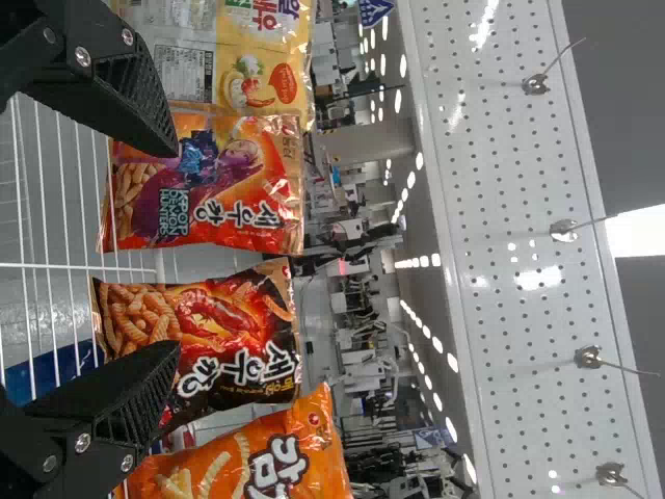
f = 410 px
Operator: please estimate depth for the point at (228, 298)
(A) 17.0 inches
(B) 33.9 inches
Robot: A
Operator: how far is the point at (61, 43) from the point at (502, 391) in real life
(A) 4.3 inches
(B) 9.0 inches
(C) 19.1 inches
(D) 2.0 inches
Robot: C
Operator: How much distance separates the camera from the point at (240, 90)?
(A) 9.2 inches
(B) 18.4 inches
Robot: B
